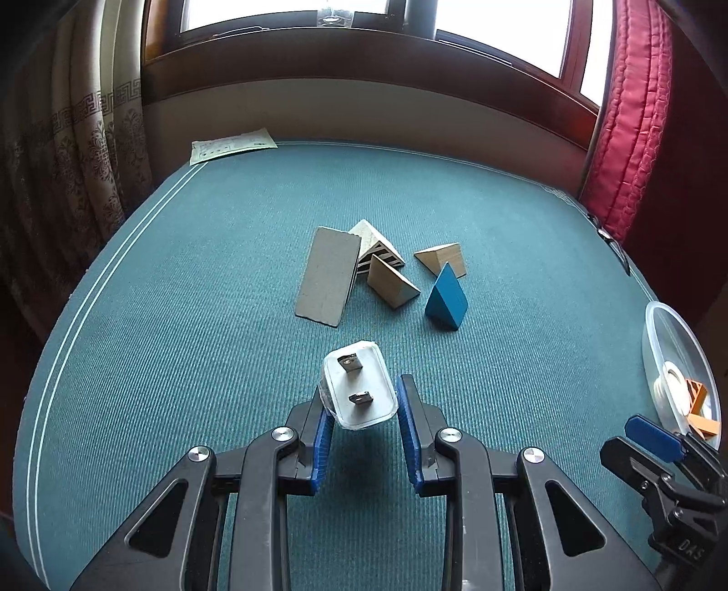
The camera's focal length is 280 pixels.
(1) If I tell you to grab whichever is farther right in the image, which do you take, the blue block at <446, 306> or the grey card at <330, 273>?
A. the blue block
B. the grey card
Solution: A.
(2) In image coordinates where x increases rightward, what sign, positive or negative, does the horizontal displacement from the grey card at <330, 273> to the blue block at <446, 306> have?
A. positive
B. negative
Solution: A.
